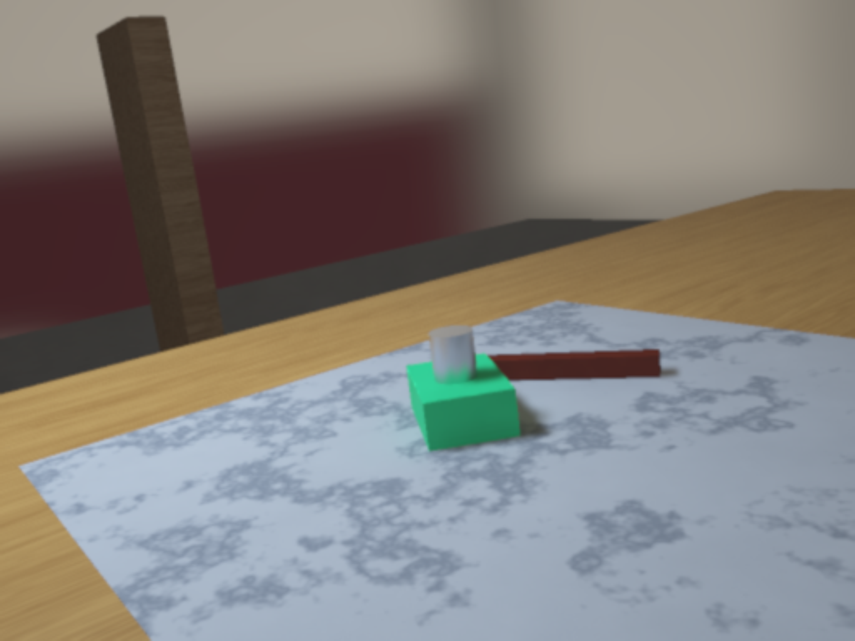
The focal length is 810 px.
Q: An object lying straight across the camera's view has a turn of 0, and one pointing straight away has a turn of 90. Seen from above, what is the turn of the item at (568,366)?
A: 17°
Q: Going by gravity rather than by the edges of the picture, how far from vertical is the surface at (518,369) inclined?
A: 2°
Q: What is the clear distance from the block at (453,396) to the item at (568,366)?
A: 2.3 centimeters
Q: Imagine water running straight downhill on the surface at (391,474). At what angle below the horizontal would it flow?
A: 0°
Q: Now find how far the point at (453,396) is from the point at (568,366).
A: 10.6 centimeters
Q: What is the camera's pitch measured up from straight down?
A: 77°
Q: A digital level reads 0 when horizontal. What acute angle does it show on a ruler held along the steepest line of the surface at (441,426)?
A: 90°
